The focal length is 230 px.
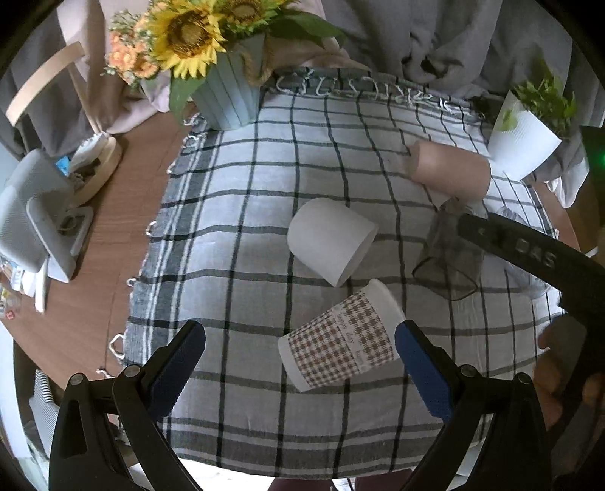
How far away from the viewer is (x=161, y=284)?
0.760ft

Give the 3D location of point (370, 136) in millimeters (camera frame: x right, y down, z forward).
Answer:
(114, -192, 323)

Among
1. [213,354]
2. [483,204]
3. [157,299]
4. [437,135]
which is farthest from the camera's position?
[437,135]

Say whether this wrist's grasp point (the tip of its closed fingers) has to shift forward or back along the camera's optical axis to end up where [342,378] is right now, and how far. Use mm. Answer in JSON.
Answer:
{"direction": "forward", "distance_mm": 27}

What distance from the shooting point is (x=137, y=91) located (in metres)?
0.357

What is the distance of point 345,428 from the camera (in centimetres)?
17.2

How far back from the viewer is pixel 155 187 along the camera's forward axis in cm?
30.0

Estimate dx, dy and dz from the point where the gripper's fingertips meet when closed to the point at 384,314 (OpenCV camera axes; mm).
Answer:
(60, 6, 20)

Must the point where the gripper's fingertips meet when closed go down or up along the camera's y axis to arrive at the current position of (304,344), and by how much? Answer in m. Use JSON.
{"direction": "down", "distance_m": 0.030}

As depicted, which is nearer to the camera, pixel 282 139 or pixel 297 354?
pixel 297 354

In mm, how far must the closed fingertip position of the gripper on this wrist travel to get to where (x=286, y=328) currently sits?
91

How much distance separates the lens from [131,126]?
0.383 meters

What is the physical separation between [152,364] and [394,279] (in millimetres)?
226

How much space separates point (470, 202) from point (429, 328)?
20.8 centimetres

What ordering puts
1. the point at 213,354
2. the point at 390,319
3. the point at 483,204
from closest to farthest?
the point at 390,319, the point at 213,354, the point at 483,204

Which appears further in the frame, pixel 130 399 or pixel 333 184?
pixel 333 184

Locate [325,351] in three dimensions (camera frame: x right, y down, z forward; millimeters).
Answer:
(18, 67, 154)

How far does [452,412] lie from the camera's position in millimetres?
49

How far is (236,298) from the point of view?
0.226m

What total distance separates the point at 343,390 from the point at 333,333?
0.079m

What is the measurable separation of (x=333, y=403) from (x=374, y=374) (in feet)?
0.156

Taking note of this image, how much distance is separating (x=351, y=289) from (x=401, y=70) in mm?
453

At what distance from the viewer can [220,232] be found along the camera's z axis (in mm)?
255

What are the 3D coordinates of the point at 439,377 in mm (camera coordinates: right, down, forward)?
(50, 43, 63)

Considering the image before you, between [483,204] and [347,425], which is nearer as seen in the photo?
[347,425]

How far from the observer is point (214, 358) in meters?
0.202

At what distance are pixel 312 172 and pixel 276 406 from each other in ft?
0.899
